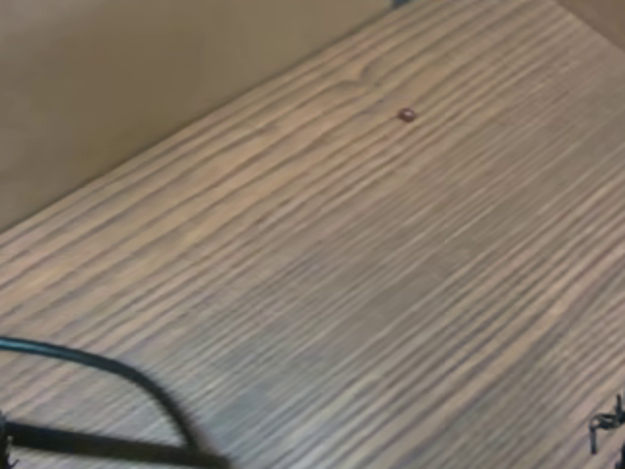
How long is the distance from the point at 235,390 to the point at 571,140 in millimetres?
181

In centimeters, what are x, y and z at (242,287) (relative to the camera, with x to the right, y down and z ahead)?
(-2.7, 2.1, 24.7)

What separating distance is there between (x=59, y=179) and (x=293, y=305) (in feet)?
0.366

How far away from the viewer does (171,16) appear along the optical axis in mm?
236

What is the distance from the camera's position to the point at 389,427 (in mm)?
220

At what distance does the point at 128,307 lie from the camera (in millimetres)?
244

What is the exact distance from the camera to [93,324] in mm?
241

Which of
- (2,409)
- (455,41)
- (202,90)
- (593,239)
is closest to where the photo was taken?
(2,409)

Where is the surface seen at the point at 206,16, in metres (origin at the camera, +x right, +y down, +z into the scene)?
(-0.042, -0.086, 0.247)

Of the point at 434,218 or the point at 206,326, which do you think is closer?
the point at 206,326

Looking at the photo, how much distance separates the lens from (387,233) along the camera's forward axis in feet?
0.843

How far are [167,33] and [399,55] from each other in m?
0.117

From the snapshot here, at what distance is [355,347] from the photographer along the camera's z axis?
9.22 inches

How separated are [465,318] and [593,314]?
49 mm

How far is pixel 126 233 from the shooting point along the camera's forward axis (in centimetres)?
26.0

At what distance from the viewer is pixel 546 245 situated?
25.3cm

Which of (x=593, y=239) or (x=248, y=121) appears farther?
(x=248, y=121)

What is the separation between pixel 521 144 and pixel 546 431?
0.124 m

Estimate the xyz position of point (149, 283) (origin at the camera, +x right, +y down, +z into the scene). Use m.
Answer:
(-0.064, 0.019, 0.249)

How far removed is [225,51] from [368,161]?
0.078 metres

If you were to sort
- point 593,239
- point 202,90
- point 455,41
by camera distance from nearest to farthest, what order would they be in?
point 593,239 < point 202,90 < point 455,41

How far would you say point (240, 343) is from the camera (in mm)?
236

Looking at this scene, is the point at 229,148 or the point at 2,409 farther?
the point at 229,148
